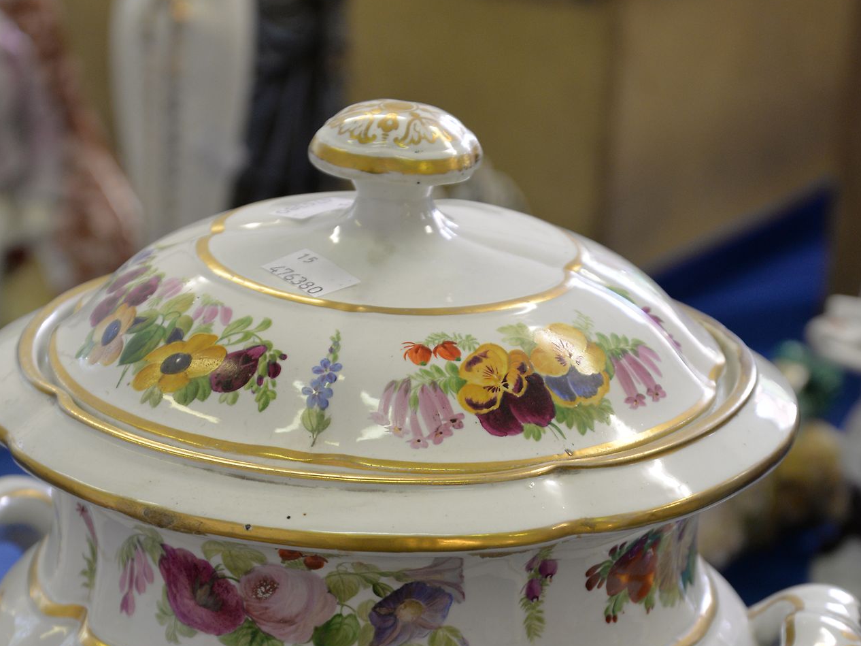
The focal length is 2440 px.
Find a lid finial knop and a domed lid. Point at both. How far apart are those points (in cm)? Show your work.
Lid finial knop: at (396, 144), depth ≈ 70.1 cm
Domed lid: at (379, 346), depth ≈ 68.7 cm
Offset in the image plane ≈ 6.0 cm
Depth offset = 70.1 - 68.7 = 1.4 cm
Straight-line distance = sqrt(offset in the image plane^2 + depth offset^2) = sqrt(6.0^2 + 1.4^2) = 6.2 cm
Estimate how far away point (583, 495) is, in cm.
67.3
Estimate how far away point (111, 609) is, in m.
0.722
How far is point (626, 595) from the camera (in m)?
0.716
